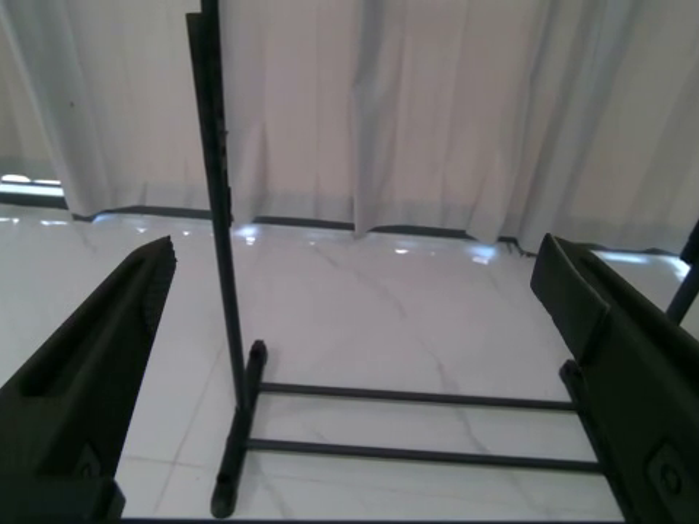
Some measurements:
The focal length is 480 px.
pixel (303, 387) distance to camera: 1.02 m
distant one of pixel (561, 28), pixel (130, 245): pixel (130, 245)
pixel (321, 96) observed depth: 1.40 m
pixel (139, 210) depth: 1.61 m
